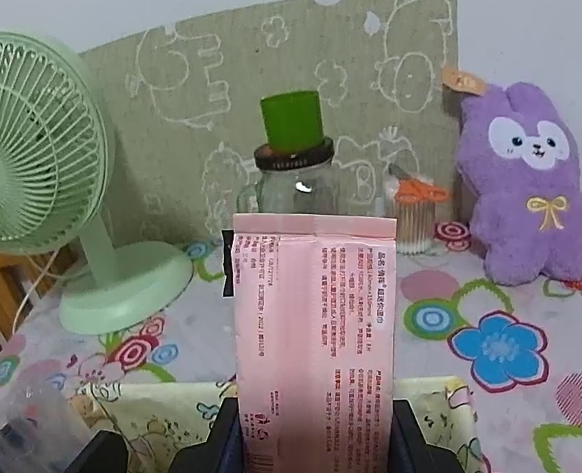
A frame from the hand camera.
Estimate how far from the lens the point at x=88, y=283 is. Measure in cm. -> 48.3 cm
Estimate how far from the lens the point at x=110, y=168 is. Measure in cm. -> 34.8 cm
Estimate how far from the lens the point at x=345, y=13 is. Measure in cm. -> 43.1 cm
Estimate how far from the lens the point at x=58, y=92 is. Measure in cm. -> 28.7 cm
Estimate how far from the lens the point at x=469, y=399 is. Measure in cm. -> 15.9 cm
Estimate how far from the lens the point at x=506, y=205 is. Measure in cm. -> 37.3 cm
